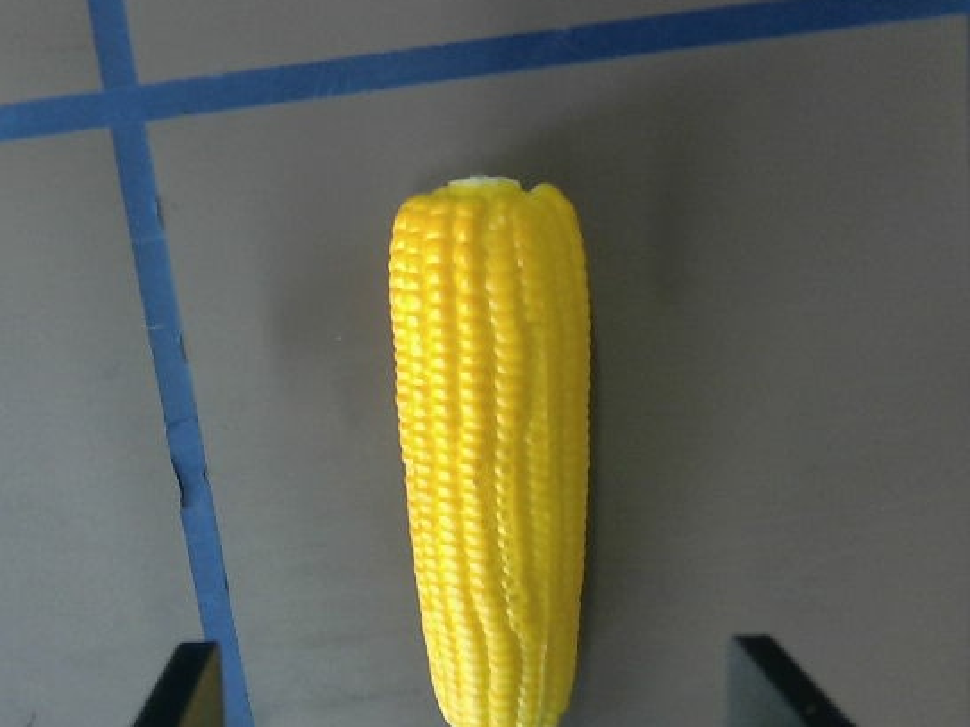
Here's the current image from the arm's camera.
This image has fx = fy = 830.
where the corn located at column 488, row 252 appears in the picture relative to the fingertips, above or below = above
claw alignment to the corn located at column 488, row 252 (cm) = right by 0.8, up by 7.9
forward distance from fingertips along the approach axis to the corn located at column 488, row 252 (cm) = 4.3
